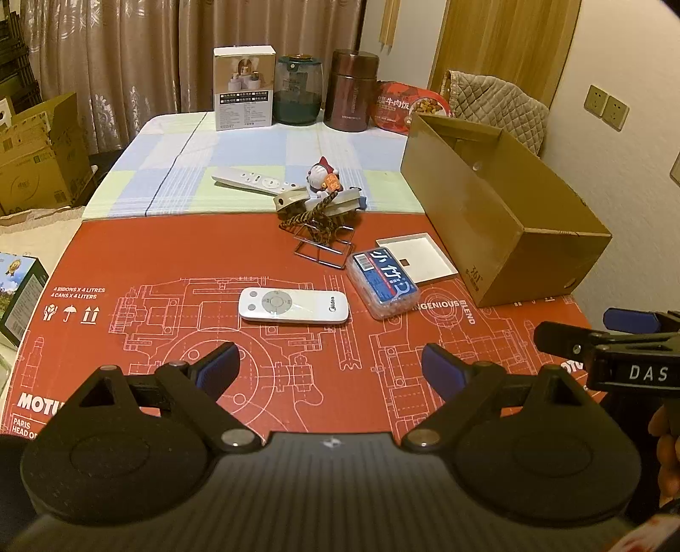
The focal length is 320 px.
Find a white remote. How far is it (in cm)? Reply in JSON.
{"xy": [258, 303], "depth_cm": 33.0}
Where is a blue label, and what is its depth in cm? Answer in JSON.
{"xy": [386, 277], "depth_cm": 35.6}
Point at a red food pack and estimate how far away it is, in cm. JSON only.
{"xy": [400, 100], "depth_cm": 69.3}
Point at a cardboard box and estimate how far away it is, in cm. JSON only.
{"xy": [520, 236], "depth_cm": 29.2}
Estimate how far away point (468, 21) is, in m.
0.608
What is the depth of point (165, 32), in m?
1.039
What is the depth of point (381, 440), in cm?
6.0
